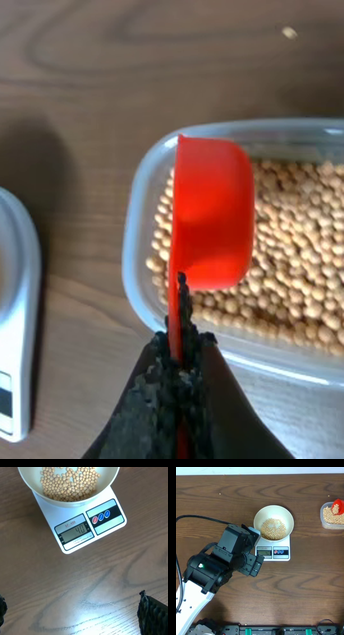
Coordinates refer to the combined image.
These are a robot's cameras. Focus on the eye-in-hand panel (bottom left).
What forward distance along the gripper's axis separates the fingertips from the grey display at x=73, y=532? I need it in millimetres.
Around 227mm

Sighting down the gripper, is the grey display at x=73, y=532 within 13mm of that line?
Nope

